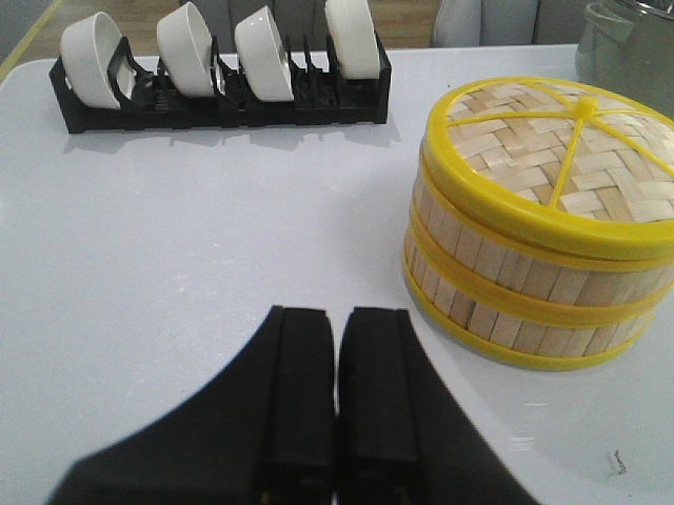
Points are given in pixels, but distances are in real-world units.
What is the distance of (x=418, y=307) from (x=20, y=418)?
0.317 metres

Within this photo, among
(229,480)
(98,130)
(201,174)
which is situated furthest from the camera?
(98,130)

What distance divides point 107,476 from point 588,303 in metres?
0.360

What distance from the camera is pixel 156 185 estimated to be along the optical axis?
1.895 ft

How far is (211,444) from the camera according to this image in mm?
70

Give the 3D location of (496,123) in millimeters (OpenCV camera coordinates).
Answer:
(120, -80, 392)

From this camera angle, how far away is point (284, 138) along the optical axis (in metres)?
0.659

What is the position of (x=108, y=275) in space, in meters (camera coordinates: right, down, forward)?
(-0.210, 0.042, 0.476)

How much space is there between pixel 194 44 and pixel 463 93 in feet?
1.116

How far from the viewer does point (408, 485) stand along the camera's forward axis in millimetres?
73

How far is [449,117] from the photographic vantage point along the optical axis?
0.412m

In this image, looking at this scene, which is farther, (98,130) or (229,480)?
(98,130)

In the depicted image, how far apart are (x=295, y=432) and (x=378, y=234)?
45.5 centimetres

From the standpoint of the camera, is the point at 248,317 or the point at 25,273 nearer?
the point at 248,317

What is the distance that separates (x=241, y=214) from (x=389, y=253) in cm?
16.2

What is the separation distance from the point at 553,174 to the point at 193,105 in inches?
18.43

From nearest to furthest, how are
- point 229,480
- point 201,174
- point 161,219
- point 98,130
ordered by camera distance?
point 229,480, point 161,219, point 201,174, point 98,130

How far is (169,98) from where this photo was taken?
0.666 metres

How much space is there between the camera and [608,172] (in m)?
0.351

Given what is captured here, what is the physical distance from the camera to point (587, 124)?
382 mm

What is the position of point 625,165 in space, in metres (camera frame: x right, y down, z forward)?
(0.196, -0.043, 0.356)

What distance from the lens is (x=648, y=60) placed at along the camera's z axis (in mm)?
649

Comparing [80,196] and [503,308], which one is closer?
[503,308]
